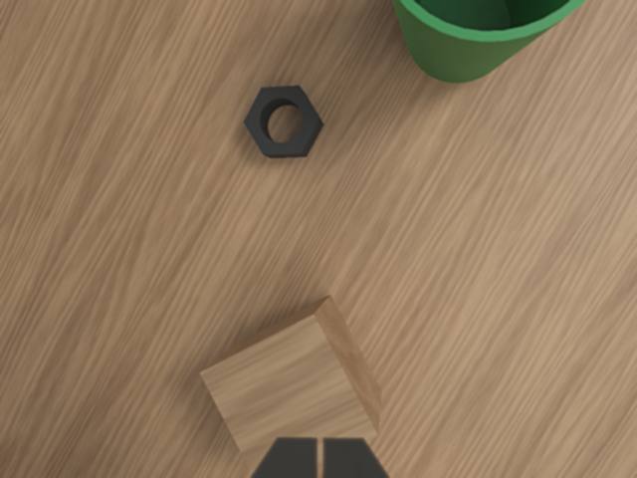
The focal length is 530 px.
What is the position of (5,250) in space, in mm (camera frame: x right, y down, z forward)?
(-174, 6, 297)

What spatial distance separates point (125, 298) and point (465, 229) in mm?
181

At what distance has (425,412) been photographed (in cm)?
26.7

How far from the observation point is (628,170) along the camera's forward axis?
24.8cm

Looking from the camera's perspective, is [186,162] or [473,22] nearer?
[473,22]

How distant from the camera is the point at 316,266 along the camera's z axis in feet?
0.892

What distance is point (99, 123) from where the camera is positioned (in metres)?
0.286

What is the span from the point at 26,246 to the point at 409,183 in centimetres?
21.1

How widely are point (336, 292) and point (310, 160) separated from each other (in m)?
0.068

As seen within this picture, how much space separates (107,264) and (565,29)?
25.8 cm

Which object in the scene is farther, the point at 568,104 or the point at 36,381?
the point at 36,381

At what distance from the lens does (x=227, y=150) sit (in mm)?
276

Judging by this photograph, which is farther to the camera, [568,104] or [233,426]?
[568,104]

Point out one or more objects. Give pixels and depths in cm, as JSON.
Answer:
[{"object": "cube", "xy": [296, 383], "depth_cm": 21.9}, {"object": "nut", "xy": [266, 110], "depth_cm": 26.0}]

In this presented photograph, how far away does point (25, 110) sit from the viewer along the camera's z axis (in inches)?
11.48

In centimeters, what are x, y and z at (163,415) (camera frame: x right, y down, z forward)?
(-8.3, 9.5, 28.8)

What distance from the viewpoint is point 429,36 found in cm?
17.8

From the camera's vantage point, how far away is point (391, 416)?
0.885 feet
